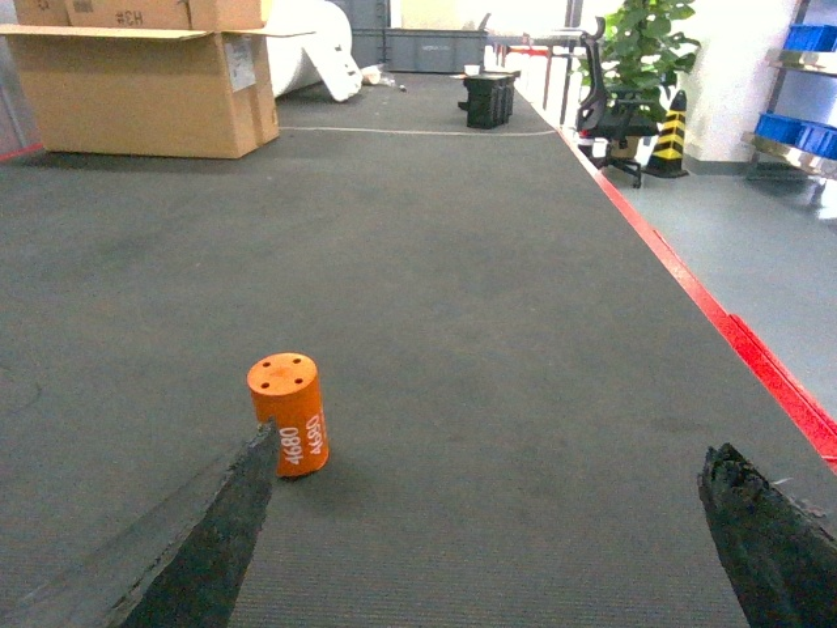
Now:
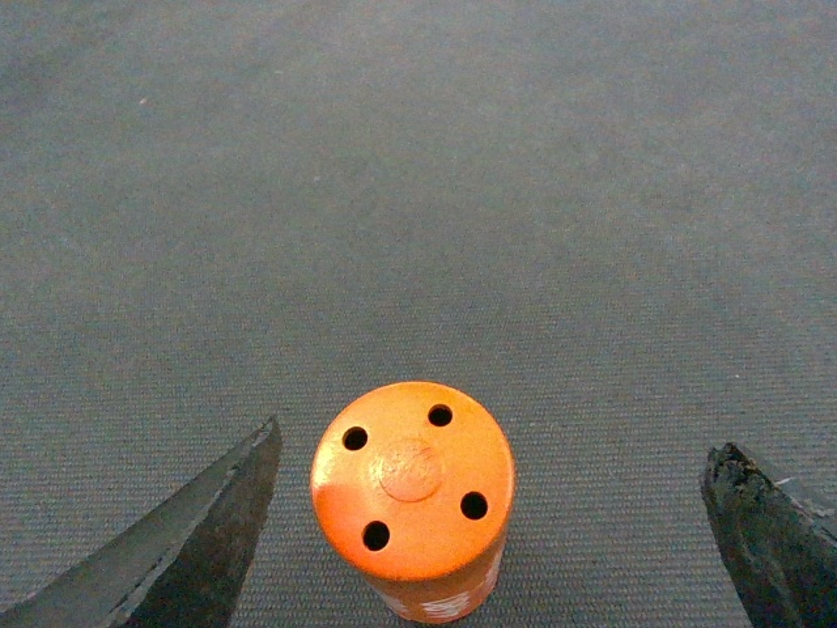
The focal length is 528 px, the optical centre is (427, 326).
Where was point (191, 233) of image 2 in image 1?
[210, 329]
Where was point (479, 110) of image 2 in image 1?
[384, 285]
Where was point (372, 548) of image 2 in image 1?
[263, 388]
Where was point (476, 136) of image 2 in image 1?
[378, 298]
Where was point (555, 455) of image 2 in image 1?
[365, 427]
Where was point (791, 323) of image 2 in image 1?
[499, 387]
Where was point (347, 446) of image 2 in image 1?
[263, 367]
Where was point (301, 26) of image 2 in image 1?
[296, 233]
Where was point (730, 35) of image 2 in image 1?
[540, 260]
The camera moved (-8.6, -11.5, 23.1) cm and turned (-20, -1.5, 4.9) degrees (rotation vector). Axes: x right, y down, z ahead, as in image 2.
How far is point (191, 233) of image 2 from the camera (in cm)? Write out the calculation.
Match in image 1: (210, 329)
Lens distortion: small
With the camera's turn undone = (210, 329) rotated by (20, 1.5, -4.9) degrees = (208, 158)
Shift in y = 158 - 233 = -75 px
Pixels from centre = 158 - 326 = -168 px
Depth = (focal length * move down - pixels from centre * move ahead) / shift = (528 * (-11.5) - (-168) * 23.1) / (-75) = (-6072 - (-3880.8)) / (-75) = -2191.2 / (-75) = 29.2 cm
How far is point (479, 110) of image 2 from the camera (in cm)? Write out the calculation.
Match in image 1: (384, 285)
Lens distortion: small
With the camera's turn undone = (384, 285) rotated by (20, 1.5, -4.9) degrees = (383, 90)
Shift in x = 383 - 479 = -96 px
Pixels from centre = 383 - 427 = -44 px
Depth = (focal length * move right - pixels from centre * move ahead) / shift = (528 * (-8.6) - (-44) * 23.1) / (-96) = (-4540.8 - (-1016.4)) / (-96) = -3524.4 / (-96) = 36.7 cm
